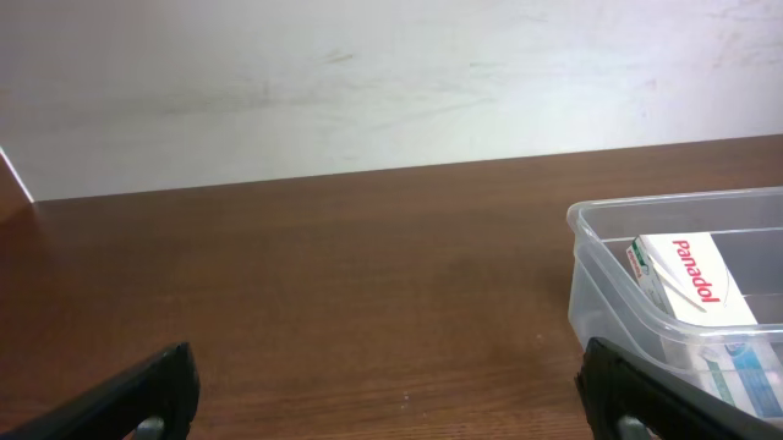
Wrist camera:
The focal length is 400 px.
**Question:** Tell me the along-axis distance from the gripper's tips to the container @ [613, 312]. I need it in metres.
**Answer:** 0.118 m

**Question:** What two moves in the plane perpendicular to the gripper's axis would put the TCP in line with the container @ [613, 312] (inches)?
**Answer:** 5.2 in to the right and 3.2 in down

